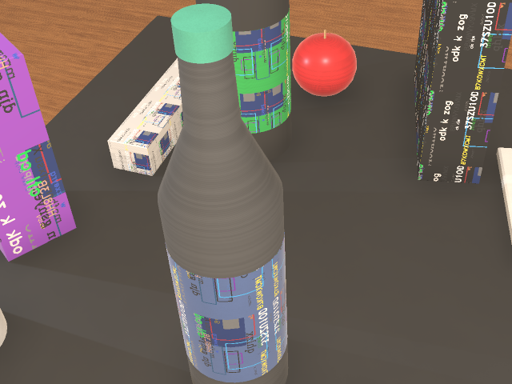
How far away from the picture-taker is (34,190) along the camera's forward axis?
618 mm

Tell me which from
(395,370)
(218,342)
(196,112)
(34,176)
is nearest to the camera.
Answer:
(196,112)

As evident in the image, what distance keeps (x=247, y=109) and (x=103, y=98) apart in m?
0.236

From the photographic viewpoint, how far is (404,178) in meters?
0.704

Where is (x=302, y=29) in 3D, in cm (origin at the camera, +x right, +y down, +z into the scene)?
(17.7, -62.7, 268.4)

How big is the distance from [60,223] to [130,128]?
13.0 cm

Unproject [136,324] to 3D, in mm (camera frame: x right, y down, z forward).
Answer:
(-100, 111, 582)

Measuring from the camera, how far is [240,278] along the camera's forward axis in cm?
41.9

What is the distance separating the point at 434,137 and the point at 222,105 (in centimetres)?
35.3

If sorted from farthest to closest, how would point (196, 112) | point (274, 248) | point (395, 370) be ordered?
1. point (395, 370)
2. point (274, 248)
3. point (196, 112)

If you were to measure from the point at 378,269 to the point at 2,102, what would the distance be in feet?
1.134

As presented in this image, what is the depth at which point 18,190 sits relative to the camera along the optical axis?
608mm

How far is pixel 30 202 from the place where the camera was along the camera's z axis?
2.044ft

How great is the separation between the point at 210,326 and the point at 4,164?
0.253 metres

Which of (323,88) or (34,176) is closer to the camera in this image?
(34,176)

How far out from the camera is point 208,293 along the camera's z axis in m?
0.427

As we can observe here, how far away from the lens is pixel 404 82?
0.835 m

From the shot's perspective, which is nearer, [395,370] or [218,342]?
[218,342]

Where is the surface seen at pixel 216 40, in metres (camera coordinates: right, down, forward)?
(-0.019, -0.074, 0.338)

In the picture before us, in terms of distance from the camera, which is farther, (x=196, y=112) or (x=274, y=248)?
(x=274, y=248)

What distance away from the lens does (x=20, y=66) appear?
1.800 feet

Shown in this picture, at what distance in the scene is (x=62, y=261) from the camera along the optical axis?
640 millimetres

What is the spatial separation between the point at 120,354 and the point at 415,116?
0.421 meters
